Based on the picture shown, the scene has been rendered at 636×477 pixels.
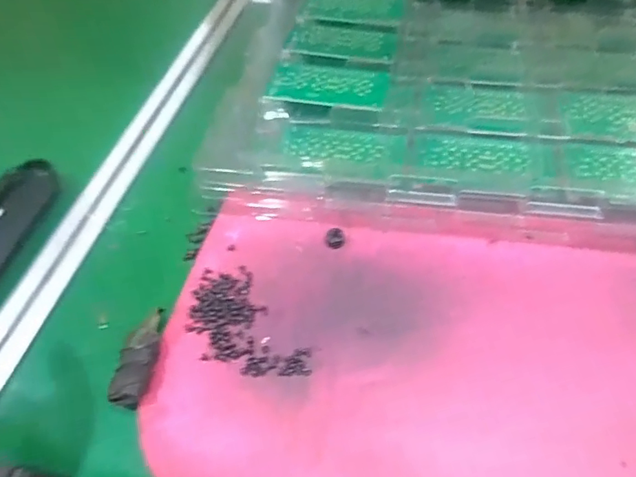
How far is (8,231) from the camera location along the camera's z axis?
0.44 meters

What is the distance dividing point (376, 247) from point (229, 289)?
11.6 centimetres

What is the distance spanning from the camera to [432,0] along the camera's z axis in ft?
1.79

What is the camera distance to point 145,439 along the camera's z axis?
322mm

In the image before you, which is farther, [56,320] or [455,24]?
[455,24]

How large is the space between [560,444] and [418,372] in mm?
92

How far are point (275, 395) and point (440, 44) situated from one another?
0.37 metres

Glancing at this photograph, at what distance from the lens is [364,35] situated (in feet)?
1.66

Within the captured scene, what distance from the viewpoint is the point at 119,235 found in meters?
0.43

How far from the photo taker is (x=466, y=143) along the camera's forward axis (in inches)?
16.51

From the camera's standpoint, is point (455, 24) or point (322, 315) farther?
point (455, 24)

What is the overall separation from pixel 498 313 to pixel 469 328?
0.02 metres

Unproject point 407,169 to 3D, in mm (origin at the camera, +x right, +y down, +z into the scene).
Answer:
(71, -54, 398)

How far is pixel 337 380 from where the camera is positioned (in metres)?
0.33

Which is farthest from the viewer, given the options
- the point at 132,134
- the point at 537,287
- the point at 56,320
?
the point at 132,134

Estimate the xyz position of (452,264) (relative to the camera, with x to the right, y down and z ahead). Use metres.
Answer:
(0.101, 0.019, 0.376)

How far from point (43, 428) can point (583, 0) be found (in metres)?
0.62

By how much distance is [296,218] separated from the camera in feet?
1.36

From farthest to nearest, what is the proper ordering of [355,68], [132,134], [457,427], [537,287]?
[132,134]
[355,68]
[537,287]
[457,427]

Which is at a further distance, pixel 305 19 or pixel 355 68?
pixel 305 19

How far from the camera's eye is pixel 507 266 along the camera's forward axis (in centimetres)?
37.2

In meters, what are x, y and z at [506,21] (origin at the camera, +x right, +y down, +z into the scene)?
(0.195, -0.225, 0.521)

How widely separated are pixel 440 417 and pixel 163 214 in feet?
0.90
